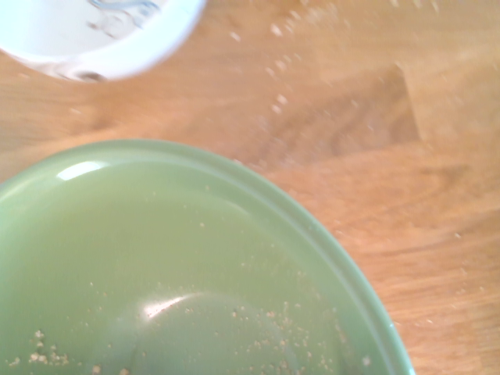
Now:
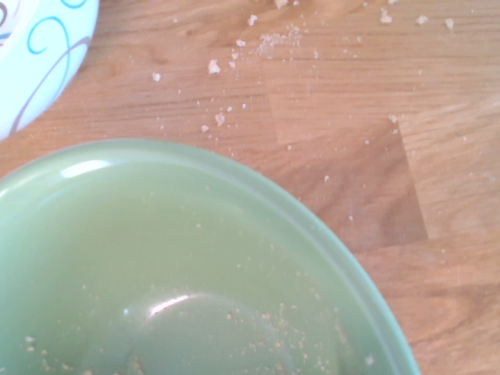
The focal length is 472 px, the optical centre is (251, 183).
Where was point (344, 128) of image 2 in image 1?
[366, 71]
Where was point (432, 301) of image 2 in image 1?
[422, 177]
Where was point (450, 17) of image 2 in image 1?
[434, 0]
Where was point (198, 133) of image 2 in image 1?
[267, 75]
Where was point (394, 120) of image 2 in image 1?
[398, 65]
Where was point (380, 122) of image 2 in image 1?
[390, 67]
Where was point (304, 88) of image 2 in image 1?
[339, 45]
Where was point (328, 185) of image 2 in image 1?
[356, 107]
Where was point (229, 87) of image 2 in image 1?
[288, 44]
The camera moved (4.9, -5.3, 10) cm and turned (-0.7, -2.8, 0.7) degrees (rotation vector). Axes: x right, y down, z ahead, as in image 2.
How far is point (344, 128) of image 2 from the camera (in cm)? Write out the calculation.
In image 1: (366, 71)
Lens distortion: small
With the camera's turn undone = (366, 71) rotated by (0.7, 2.8, -0.7) degrees = (390, 62)
Disparity in y = 62 − 128 = -66 px
Pixels from centre = 62 − 183 = -121 px
Depth = (focal length × move down − pixels from centre × move ahead) ÷ disparity = (472 × (-5.3) − (-121) × 10) ÷ (-66) = (-2501.6 − (-1210)) ÷ (-66) = -1291.6 ÷ (-66) = 19.6 cm
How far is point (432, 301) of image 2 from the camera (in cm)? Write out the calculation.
In image 1: (422, 177)
Lens distortion: small
With the camera's turn undone = (422, 177) rotated by (0.7, 2.8, -0.7) degrees = (449, 169)
Disparity in y = 169 − 301 = -132 px
Pixels from centre = 169 − 183 = -14 px
Depth = (focal length × move down − pixels from centre × move ahead) ÷ disparity = (472 × (-5.3) − (-14) × 10) ÷ (-132) = (-2501.6 − (-140)) ÷ (-132) = -2361.6 ÷ (-132) = 17.9 cm
